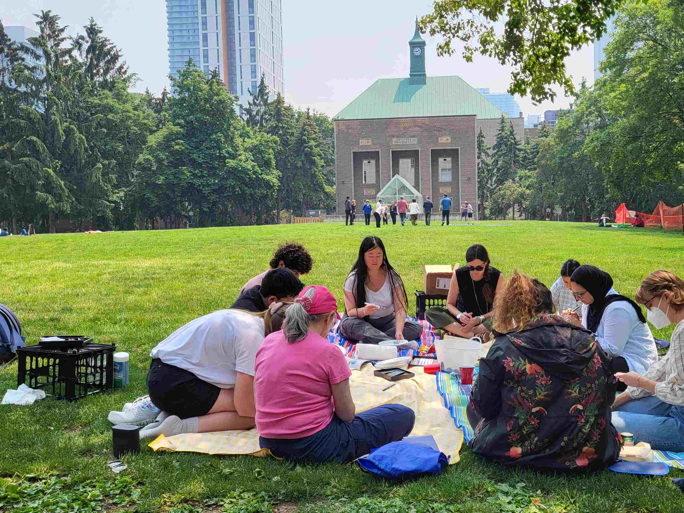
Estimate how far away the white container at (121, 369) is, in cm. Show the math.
Edges: (121, 351), (120, 387)
Real size ≈ 33.8 cm
Size in pixels = sqrt((121 - 120)^2 + (387 - 351)^2) = 36 px
Focal length ≈ 620 px
Distance = focal length * real size / size in pixels = 620 * 33.8 / 36 = 582.1 cm
